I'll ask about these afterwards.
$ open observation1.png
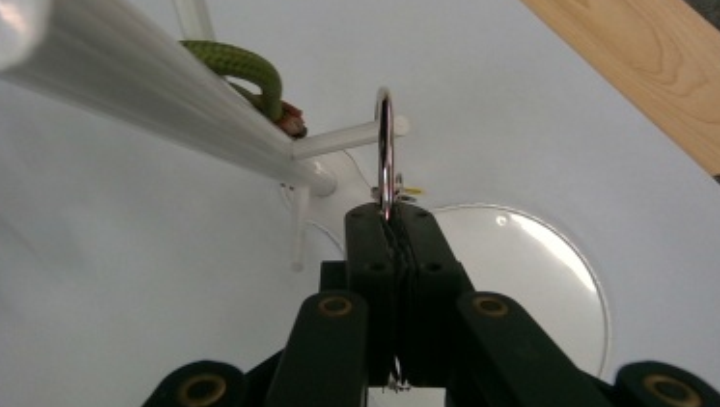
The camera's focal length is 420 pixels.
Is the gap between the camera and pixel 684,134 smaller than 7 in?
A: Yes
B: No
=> B: No
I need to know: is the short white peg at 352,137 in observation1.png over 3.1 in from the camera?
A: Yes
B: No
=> A: Yes
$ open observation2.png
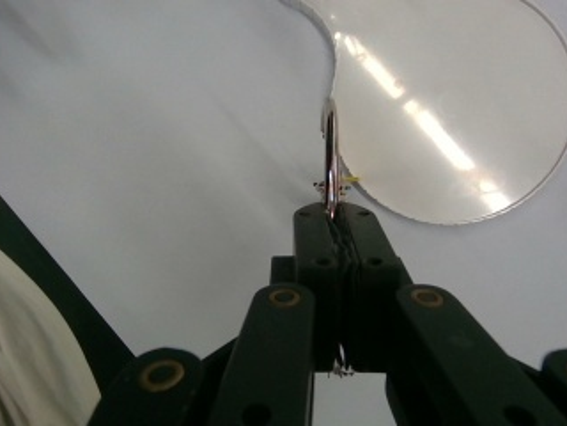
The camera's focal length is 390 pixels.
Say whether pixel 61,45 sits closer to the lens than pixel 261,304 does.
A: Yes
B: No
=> B: No
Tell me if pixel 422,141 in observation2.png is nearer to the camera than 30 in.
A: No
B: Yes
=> B: Yes
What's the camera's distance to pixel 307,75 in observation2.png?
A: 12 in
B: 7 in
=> A: 12 in
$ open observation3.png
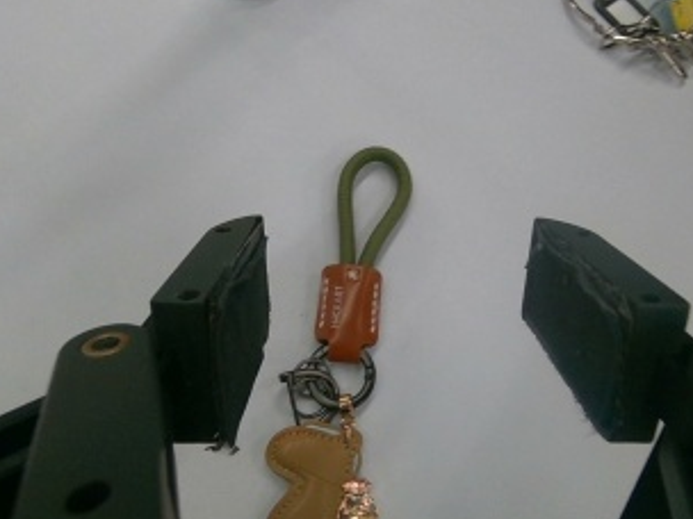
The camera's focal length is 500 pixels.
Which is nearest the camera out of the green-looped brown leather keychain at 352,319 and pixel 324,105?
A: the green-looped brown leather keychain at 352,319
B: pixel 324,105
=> A: the green-looped brown leather keychain at 352,319
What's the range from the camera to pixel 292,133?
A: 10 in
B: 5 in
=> A: 10 in
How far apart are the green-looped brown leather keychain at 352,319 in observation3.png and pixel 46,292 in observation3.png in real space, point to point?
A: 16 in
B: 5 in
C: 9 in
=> B: 5 in
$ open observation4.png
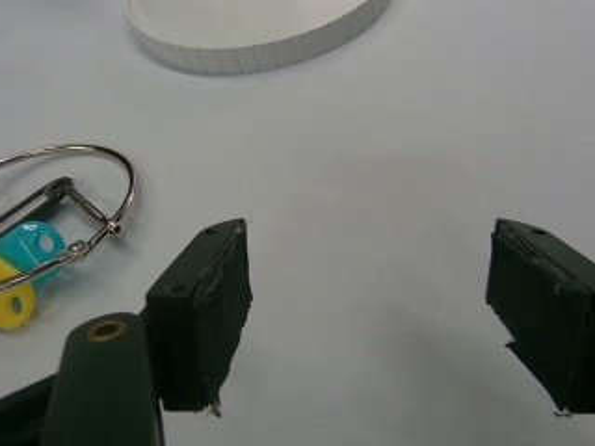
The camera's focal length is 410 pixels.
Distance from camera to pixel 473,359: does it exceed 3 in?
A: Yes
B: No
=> A: Yes
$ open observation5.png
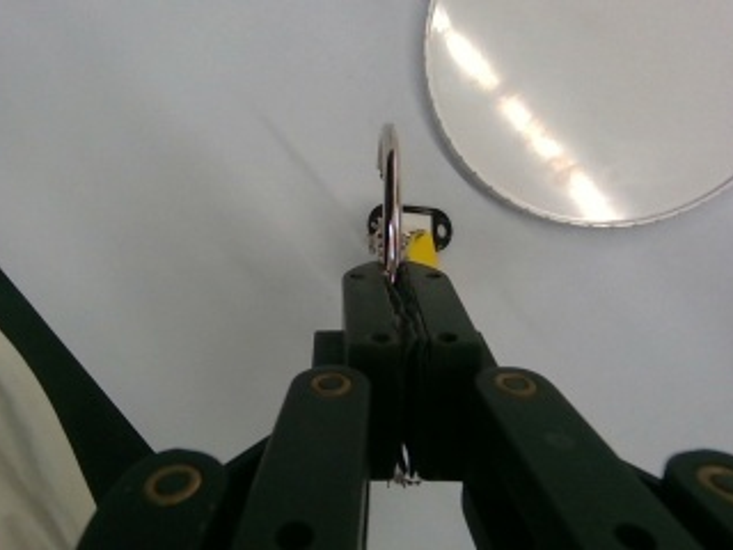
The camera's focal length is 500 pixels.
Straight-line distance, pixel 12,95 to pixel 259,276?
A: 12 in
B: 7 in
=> B: 7 in
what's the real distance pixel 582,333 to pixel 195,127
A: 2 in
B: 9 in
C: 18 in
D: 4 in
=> B: 9 in
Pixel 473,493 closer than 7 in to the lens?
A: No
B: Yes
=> B: Yes
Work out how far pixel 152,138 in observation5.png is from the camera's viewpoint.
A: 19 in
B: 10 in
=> B: 10 in
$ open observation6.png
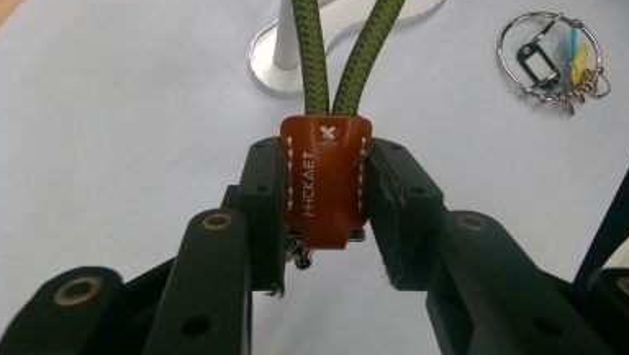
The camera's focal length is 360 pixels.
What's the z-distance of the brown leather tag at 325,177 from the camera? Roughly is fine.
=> 4 in
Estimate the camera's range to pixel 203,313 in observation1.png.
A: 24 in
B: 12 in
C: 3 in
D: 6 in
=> B: 12 in
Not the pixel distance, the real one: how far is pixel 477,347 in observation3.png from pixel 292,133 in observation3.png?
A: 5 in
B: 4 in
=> A: 5 in
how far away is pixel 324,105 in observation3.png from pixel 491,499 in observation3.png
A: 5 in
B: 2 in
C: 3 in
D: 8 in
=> D: 8 in
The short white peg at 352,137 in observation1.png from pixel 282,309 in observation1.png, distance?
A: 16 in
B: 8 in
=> B: 8 in
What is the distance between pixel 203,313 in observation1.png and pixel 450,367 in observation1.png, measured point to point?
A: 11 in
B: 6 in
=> A: 11 in
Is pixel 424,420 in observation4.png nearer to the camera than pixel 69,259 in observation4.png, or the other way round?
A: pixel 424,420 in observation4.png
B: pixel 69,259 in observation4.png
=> A: pixel 424,420 in observation4.png
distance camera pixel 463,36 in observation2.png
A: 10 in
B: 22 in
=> A: 10 in
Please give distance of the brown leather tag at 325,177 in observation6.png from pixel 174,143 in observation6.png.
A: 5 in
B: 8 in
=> B: 8 in
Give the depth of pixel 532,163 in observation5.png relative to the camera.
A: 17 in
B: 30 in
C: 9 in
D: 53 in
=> C: 9 in
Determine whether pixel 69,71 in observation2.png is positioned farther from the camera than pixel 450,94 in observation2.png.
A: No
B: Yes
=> B: Yes
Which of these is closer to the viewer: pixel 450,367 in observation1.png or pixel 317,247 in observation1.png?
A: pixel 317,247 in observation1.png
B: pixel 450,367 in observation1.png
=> B: pixel 450,367 in observation1.png
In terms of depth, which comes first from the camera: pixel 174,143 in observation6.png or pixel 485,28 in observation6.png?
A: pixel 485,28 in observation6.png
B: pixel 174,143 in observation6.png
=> B: pixel 174,143 in observation6.png
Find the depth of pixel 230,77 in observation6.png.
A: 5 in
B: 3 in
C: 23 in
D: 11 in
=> D: 11 in
